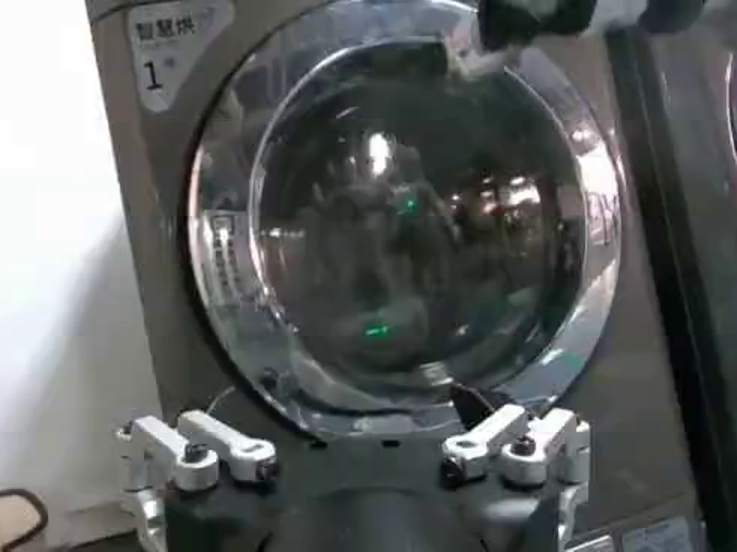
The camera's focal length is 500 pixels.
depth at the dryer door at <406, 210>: 72.0 centimeters
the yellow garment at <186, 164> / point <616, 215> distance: not in view
